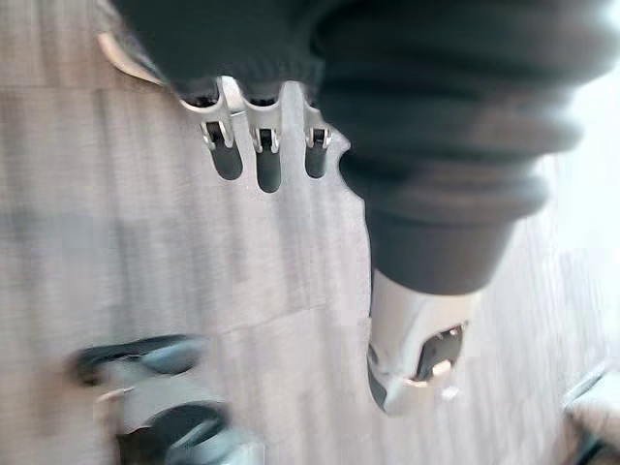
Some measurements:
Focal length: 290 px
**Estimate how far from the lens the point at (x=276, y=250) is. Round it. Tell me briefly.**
The depth of the point at (x=276, y=250) is 62 cm.

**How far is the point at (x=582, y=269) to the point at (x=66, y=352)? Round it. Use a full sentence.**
The direct distance between the point at (x=582, y=269) and the point at (x=66, y=352) works out to 181 cm.

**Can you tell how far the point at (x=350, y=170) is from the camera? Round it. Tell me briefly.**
The point at (x=350, y=170) sits 7 cm from the camera.

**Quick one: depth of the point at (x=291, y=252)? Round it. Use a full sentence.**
Along the camera's viewing axis, the point at (x=291, y=252) is 64 cm out.

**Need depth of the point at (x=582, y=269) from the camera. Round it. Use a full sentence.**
The z-distance from the camera to the point at (x=582, y=269) is 133 cm.

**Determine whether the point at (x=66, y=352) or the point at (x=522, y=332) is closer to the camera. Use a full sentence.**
Between the point at (x=66, y=352) and the point at (x=522, y=332), the lens is nearest to the point at (x=66, y=352).

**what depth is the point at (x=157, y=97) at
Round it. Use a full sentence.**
From the look of it, the point at (x=157, y=97) is 53 cm from the camera.

